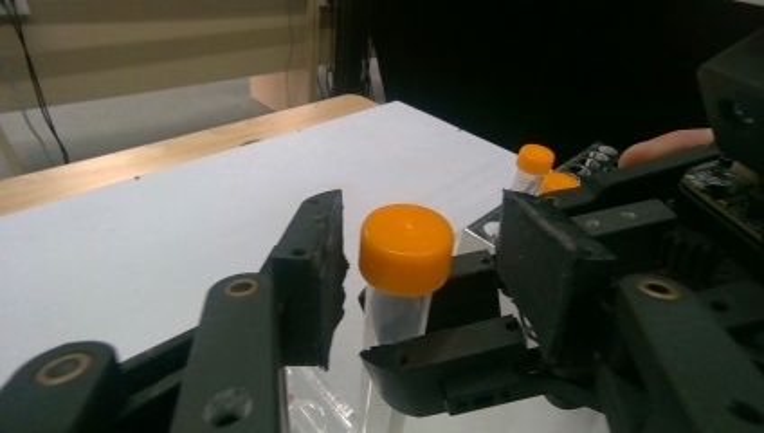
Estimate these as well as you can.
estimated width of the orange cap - 2.0 cm.
